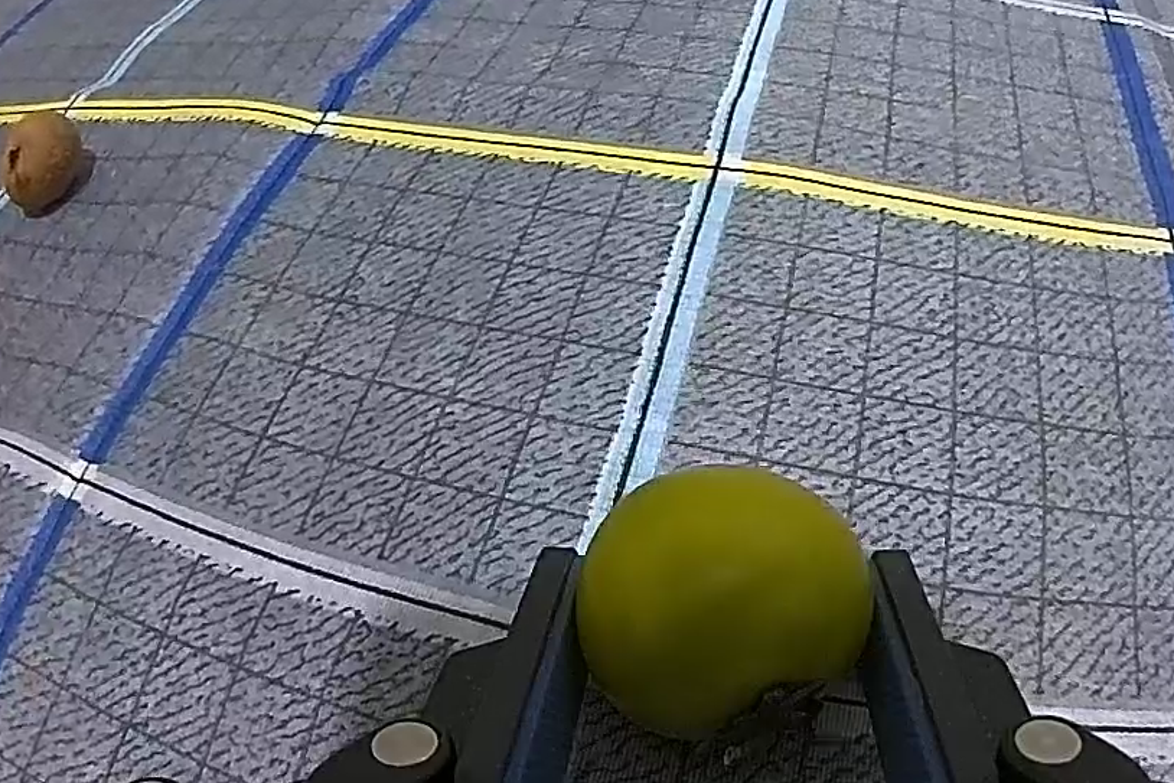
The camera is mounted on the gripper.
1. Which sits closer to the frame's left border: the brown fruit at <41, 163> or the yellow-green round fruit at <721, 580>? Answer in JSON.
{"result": "the brown fruit"}
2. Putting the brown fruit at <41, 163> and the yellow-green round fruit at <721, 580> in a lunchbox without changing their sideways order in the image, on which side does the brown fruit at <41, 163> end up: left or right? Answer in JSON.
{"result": "left"}
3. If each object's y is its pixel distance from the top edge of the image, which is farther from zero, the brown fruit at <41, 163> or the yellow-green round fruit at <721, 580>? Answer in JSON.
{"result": "the yellow-green round fruit"}
